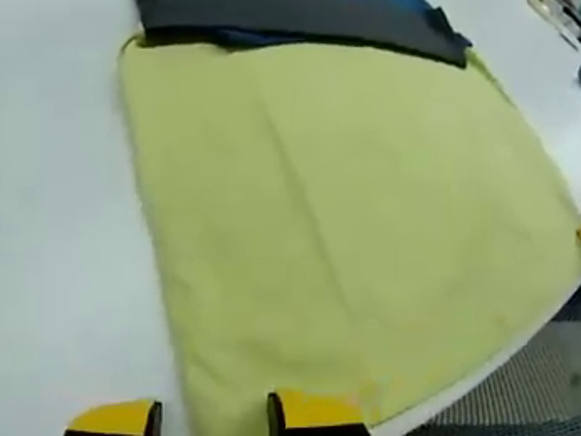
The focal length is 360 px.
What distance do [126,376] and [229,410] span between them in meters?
0.041

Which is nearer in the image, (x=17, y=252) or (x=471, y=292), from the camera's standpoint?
(x=17, y=252)

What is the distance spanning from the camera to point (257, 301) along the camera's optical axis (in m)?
0.142

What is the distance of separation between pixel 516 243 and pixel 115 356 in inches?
9.71

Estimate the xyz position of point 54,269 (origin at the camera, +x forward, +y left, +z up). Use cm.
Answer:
(12.3, 9.6, -2.1)

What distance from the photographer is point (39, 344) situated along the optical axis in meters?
0.107

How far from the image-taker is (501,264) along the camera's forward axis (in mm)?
197

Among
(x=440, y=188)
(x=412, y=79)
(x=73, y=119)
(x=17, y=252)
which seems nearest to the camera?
(x=17, y=252)

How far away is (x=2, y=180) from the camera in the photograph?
0.132m

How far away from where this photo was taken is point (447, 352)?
0.157 meters

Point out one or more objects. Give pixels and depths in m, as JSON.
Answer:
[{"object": "dark folded garment", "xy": [289, 4], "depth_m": 0.263}]

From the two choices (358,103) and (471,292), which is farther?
(358,103)

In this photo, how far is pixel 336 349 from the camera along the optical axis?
0.142 m

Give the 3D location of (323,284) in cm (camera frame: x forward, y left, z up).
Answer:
(15.5, -1.5, -2.9)

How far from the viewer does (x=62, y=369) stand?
0.347ft

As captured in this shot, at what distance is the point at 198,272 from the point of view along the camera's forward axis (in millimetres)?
141

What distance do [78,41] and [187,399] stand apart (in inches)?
9.15

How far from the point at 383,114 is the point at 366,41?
0.295 feet
